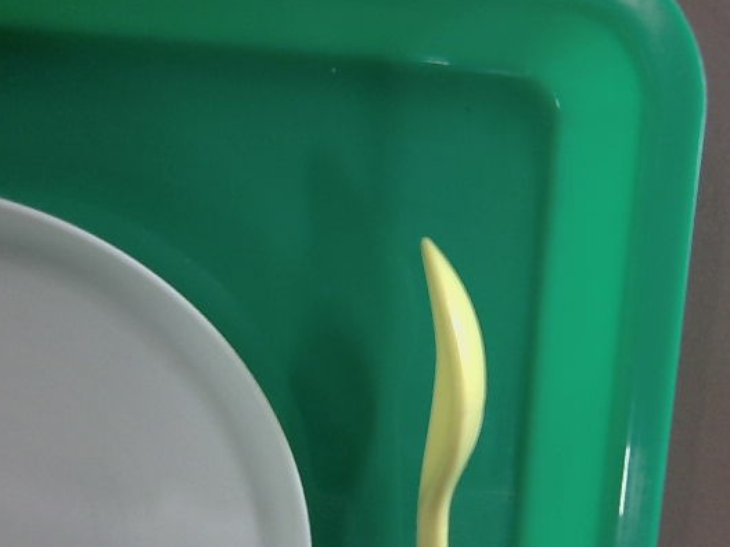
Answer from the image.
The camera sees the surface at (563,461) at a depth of 17.1 cm.
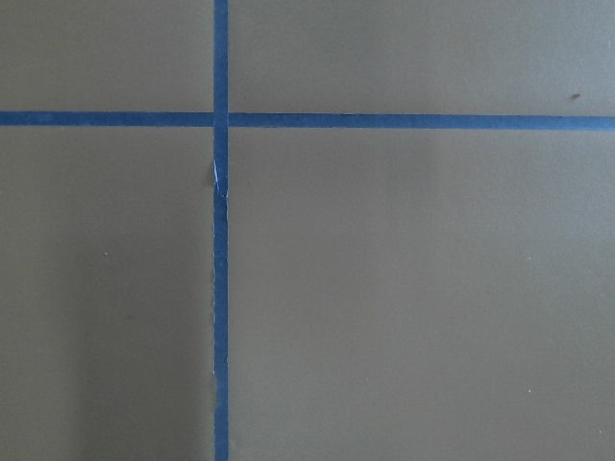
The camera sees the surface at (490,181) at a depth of 31.9 cm.
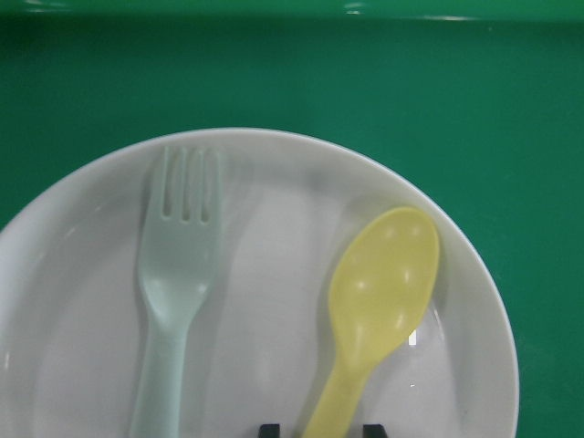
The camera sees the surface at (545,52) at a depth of 15.5 cm.
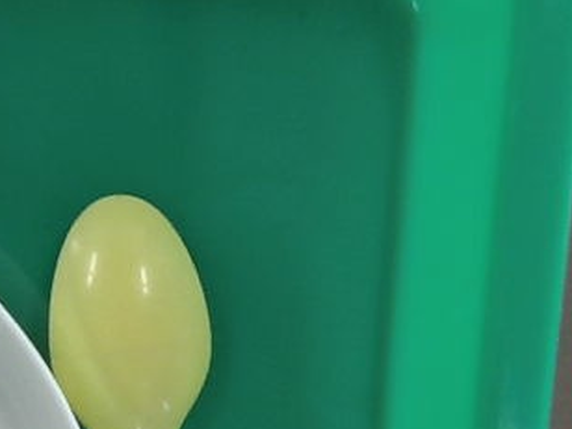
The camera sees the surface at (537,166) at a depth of 17.1 cm.
